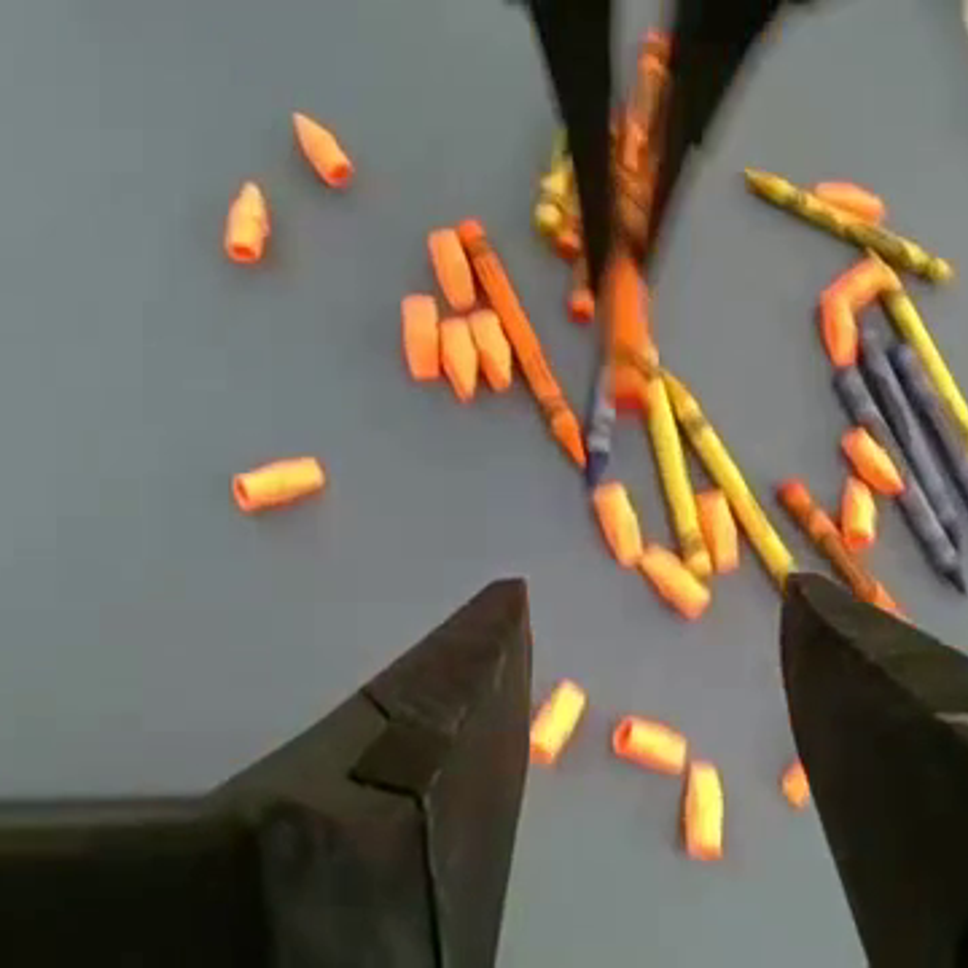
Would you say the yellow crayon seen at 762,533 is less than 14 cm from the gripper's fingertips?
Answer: no
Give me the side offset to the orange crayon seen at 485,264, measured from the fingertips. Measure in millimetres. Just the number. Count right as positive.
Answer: -39
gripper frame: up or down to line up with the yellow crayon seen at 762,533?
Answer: down
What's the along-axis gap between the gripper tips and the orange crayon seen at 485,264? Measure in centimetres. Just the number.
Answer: 20.4
